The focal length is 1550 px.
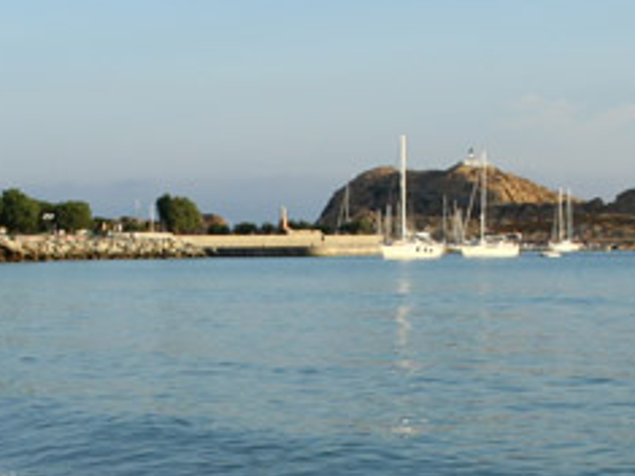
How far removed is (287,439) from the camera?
553 inches

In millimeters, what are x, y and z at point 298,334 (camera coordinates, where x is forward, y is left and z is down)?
(30152, 372, 1868)

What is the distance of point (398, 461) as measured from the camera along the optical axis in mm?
12581

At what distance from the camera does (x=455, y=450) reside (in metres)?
13.2

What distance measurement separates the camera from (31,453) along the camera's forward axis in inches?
524

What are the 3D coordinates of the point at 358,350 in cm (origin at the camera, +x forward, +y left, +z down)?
(2583, -67, 187)

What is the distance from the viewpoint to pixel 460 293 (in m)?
54.2

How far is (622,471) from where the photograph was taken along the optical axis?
11884mm

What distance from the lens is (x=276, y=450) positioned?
13.3 m

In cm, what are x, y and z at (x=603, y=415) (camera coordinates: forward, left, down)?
(1585, -293, 181)

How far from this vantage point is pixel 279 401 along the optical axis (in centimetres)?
1739

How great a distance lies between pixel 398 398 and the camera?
1768 centimetres
